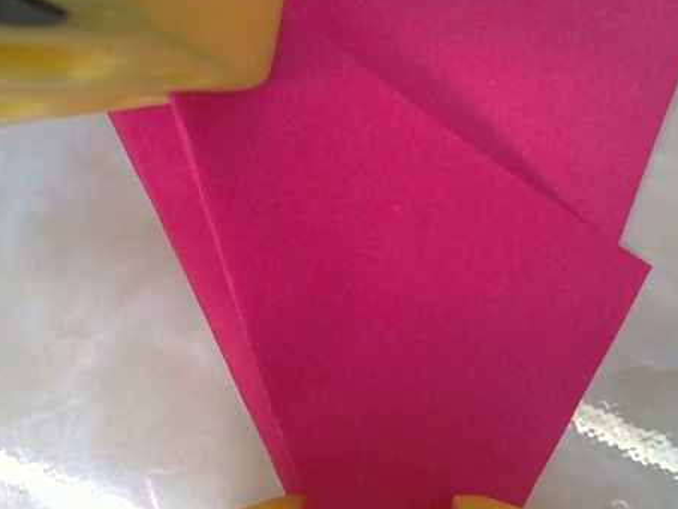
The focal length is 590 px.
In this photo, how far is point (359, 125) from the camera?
92 millimetres

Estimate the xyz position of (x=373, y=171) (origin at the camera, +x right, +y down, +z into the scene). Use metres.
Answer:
(0.005, -0.013, 0.091)

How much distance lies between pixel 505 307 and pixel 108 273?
6.7 centimetres

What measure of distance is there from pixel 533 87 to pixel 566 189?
17 mm

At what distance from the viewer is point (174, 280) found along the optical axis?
4.04 inches

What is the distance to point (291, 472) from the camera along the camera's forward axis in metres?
0.094

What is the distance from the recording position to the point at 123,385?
0.102 metres

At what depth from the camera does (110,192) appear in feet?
0.345

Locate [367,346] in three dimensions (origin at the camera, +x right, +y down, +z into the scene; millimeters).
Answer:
(4, 14, 91)

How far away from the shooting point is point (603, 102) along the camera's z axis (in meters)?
0.094

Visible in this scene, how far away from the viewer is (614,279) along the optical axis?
0.092 metres

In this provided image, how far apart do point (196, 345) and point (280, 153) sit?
0.117 feet

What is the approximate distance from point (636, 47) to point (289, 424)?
0.082 metres

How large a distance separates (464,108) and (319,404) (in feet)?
0.172

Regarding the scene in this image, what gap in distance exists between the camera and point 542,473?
0.303 ft

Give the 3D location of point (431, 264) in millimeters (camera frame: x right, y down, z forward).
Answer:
(14, 2, 91)

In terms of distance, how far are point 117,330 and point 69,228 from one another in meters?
0.020

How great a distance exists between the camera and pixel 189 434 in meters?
0.100
